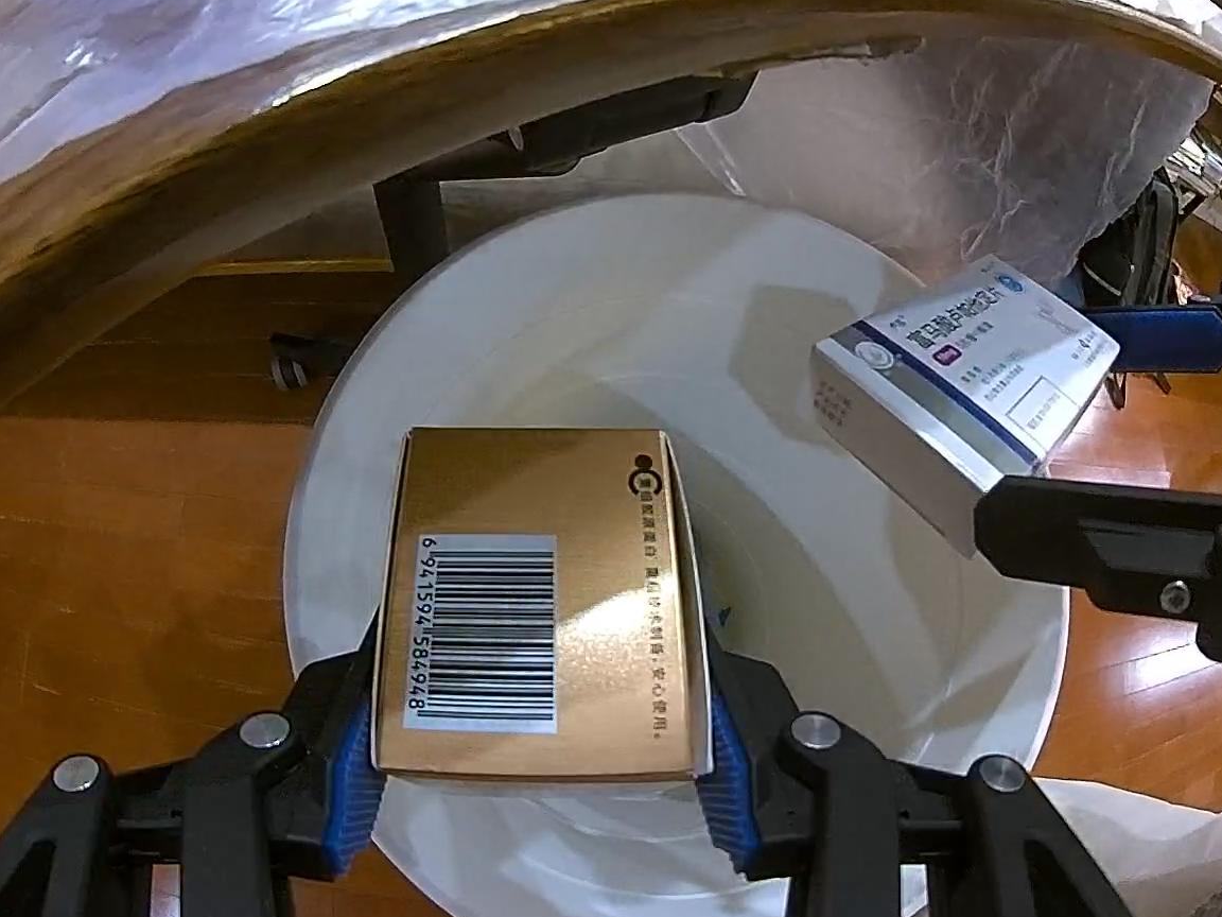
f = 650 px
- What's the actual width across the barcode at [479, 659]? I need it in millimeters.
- 18 mm
